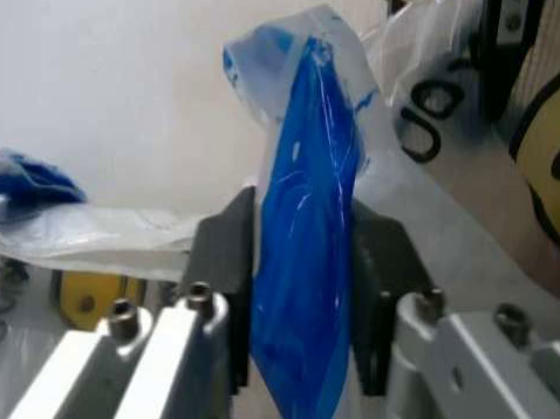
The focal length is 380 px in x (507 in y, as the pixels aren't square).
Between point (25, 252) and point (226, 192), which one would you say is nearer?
point (25, 252)

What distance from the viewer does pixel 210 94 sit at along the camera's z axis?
0.50 metres

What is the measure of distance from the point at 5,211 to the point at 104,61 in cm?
20.8

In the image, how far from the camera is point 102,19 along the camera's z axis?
460mm

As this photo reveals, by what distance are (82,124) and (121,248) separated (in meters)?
0.17

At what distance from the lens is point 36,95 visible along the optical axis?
406mm

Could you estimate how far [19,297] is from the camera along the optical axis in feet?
1.06

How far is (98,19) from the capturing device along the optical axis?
0.46 meters

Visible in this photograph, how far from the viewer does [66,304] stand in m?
0.34

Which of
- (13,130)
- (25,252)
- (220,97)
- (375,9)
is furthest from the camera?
(375,9)

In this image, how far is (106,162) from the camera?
0.42 metres

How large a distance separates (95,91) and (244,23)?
0.23m

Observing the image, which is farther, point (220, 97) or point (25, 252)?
point (220, 97)

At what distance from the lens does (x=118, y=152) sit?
1.413ft

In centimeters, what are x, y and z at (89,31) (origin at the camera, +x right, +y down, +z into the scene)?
(-22.9, -16.1, 45.0)

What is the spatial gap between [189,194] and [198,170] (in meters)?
0.03

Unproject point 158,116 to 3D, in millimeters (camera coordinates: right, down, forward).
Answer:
(-149, -86, 463)

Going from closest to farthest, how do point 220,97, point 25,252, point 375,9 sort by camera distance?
point 25,252
point 220,97
point 375,9

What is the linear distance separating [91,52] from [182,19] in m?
0.12

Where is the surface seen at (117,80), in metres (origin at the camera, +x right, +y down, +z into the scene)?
(-0.195, -0.116, 0.450)

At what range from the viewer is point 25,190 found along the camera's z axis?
0.31 meters

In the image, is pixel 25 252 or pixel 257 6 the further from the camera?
pixel 257 6

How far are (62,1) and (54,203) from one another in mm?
212
